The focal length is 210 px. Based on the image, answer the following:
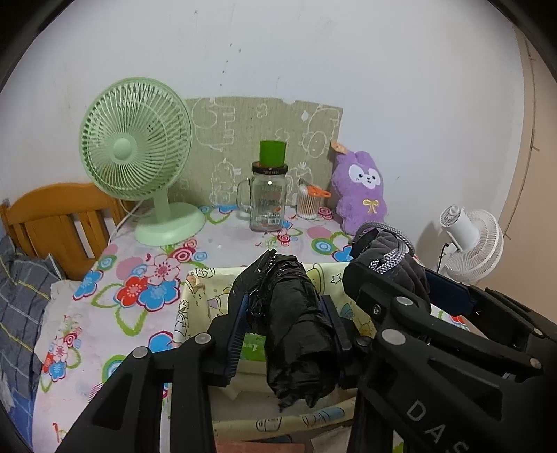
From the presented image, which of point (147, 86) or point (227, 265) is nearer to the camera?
point (147, 86)

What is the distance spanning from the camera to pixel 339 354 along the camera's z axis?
0.07m

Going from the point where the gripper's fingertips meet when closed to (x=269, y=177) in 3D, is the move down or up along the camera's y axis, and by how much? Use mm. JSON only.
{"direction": "up", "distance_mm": 161}

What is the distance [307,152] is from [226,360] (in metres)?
0.53

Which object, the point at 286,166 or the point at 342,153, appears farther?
the point at 342,153

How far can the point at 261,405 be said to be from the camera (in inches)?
6.89

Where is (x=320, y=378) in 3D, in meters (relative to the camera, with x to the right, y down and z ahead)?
(0.013, 0.046, 0.061)

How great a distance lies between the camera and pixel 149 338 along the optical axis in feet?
0.74

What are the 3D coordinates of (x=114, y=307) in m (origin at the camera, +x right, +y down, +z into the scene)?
(-0.258, 0.100, 0.248)

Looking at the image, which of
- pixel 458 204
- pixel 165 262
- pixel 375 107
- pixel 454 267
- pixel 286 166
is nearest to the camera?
pixel 165 262

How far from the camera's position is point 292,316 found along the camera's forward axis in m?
0.08

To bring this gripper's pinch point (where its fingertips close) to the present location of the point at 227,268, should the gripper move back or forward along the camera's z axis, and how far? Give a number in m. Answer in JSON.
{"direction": "forward", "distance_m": 0.079}

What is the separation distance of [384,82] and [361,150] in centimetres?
22.0

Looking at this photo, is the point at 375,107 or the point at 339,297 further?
the point at 375,107

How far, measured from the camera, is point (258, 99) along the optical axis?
1.370ft

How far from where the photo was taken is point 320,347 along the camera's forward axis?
0.06 meters

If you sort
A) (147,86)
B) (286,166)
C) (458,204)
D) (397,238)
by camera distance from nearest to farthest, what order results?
1. (397,238)
2. (147,86)
3. (286,166)
4. (458,204)

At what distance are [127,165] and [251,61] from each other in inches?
14.11

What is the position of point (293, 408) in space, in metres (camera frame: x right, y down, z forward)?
(0.013, 0.171, 0.174)

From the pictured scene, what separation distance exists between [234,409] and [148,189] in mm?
346

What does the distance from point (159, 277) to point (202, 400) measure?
13.00 inches

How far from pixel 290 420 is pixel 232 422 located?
3.6 centimetres

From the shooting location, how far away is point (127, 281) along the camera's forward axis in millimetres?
299

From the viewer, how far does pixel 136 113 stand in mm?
213

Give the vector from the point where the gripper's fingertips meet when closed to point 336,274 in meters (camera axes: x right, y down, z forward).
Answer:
(0.063, 0.000, 0.104)

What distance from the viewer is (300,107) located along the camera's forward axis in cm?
44.1

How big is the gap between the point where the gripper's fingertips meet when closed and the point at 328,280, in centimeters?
11.8
